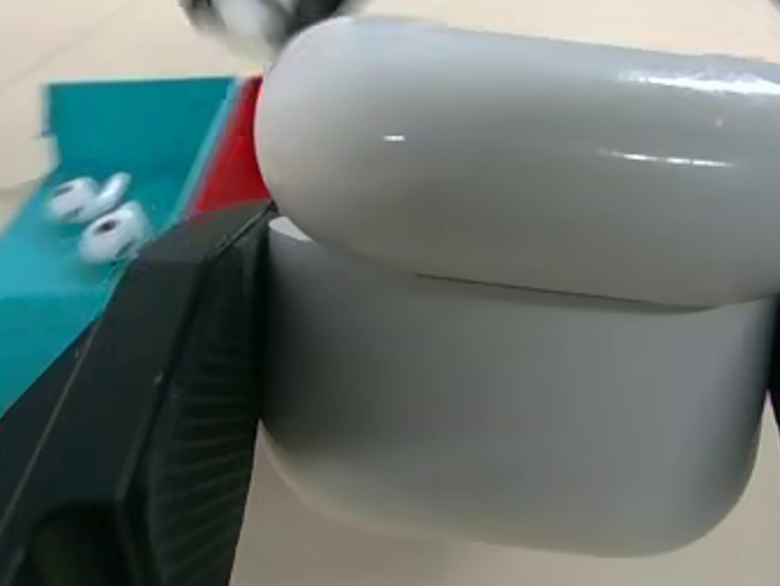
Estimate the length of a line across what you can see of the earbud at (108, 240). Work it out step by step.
True span ≈ 2.3 cm
Edge pixels: (82, 255), (147, 219)
Span in the image = √((147 − 82)² + (255 − 219)²) = 74 px
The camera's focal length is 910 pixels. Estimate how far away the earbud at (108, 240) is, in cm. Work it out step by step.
Depth = focal length × true span ÷ span in the image = 910 × 2.3 ÷ 74 = 28.3 cm
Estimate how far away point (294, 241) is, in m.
0.084
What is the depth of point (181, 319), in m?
0.071
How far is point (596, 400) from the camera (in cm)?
8.0
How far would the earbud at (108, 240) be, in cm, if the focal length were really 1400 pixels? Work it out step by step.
Depth = focal length × true span ÷ span in the image = 1400 × 2.3 ÷ 74 = 43.5 cm
